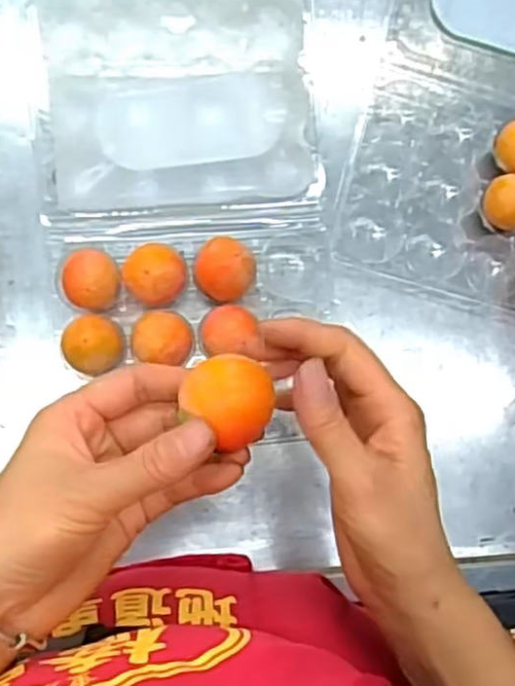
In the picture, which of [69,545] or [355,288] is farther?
[355,288]

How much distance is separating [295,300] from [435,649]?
0.283m

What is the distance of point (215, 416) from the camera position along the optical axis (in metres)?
0.315

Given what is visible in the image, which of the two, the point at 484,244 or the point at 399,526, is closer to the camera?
the point at 399,526

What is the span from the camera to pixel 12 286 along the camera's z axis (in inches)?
21.43

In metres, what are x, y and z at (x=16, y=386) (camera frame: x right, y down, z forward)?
(-0.175, 0.032, 0.541)

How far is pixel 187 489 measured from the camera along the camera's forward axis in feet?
1.144

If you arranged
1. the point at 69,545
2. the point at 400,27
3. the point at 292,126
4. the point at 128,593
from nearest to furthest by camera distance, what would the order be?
the point at 69,545, the point at 128,593, the point at 292,126, the point at 400,27

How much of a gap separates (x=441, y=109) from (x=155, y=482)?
0.408 meters

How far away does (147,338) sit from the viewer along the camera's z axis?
1.640 feet

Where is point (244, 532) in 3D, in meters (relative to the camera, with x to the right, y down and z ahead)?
(-0.009, 0.136, 0.524)

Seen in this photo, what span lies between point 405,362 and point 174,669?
325mm

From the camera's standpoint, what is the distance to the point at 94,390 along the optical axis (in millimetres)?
352

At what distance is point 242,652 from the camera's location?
0.301m

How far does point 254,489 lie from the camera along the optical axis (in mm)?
544

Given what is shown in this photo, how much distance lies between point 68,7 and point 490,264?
355mm

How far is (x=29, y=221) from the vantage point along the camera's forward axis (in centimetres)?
55.4

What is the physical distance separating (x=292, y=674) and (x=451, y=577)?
103 mm

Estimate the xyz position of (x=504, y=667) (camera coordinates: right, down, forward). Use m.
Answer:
(0.117, 0.154, 0.340)

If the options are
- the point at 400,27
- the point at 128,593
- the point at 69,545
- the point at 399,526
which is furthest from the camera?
the point at 400,27

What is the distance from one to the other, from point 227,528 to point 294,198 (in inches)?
9.50

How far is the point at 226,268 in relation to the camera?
0.510m

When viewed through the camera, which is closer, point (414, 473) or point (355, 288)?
point (414, 473)
